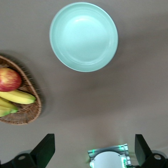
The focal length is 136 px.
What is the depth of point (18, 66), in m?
0.417
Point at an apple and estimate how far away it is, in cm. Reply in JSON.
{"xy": [5, 79], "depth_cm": 39.4}
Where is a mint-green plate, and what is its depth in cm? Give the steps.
Pixel: (83, 36)
Edge pixels: (49, 36), (118, 36)
Apparent size = 118 - 49 = 69 px
Actual size ≈ 20.0 cm
Depth = focal length * actual size / apparent size = 136 * 20.0 / 69 = 39.4 cm
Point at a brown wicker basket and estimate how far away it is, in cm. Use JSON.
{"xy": [26, 108], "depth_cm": 52.0}
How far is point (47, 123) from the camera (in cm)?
56.5
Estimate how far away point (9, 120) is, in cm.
52.0
